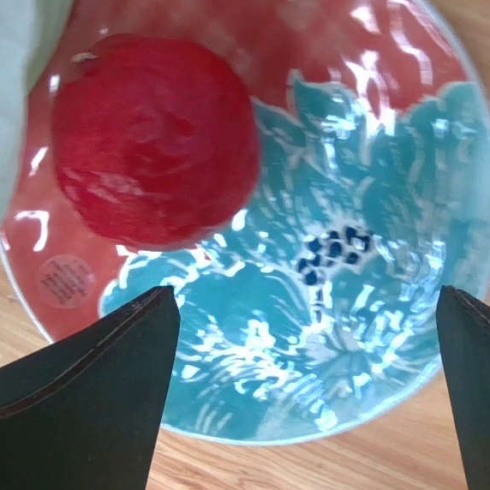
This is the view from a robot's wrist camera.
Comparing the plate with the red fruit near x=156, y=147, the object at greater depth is the plate.
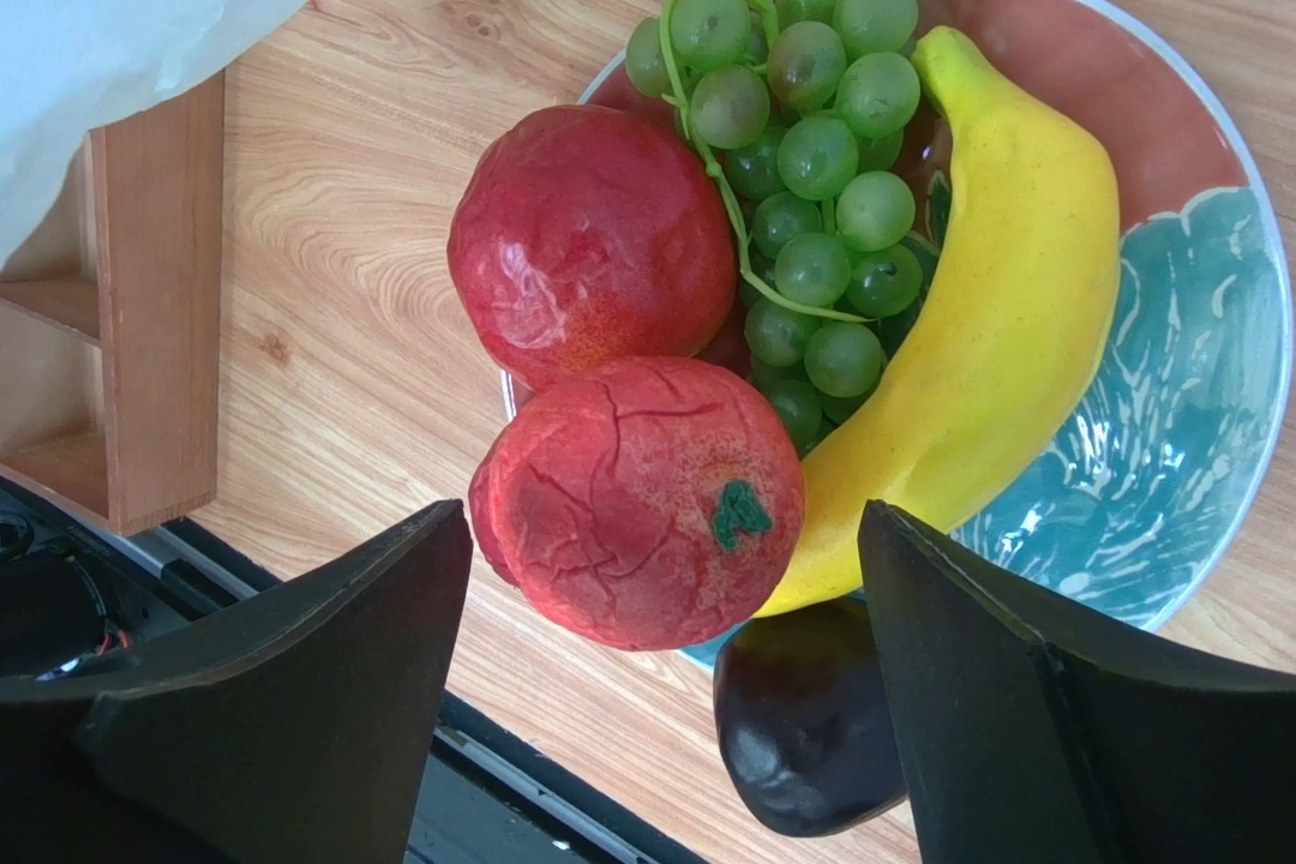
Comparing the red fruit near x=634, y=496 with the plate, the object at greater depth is the plate.
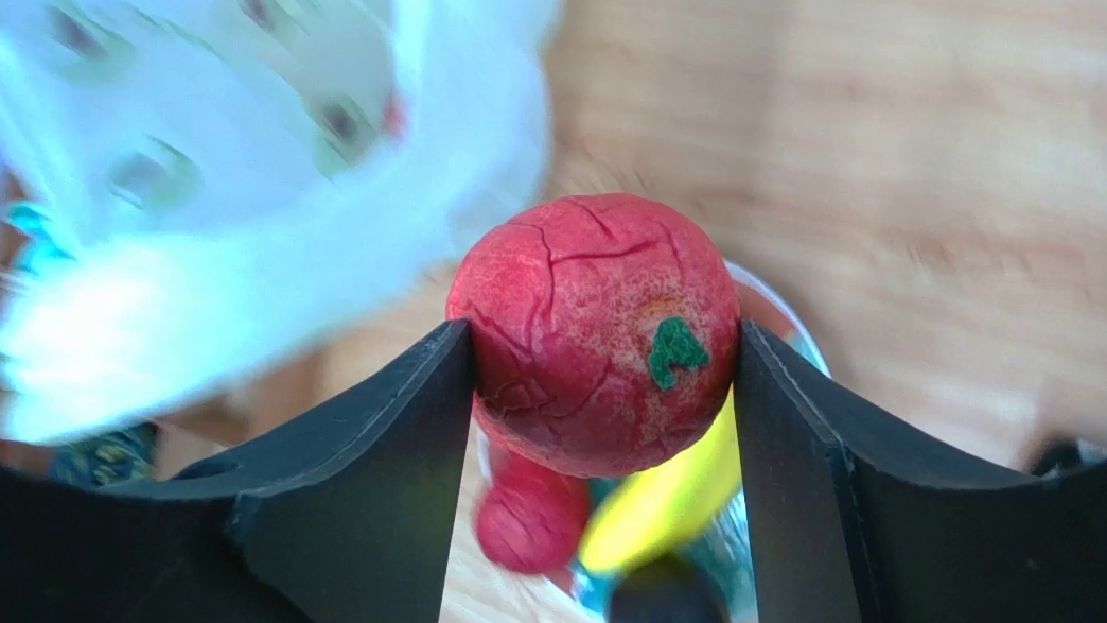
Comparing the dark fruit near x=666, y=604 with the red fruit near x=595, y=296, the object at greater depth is the dark fruit.
